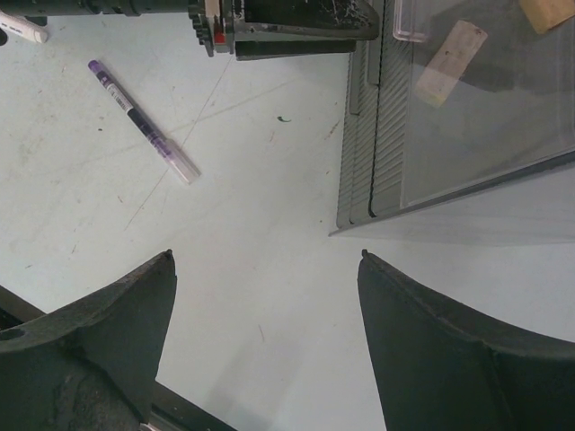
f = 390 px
Would the purple pen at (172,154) remain out ahead of the end effector after it moves 90 millimetres forward?
Answer:
yep
Left of the end effector or right of it, where's the purple pen?
Answer:
Pretty sure it's left.
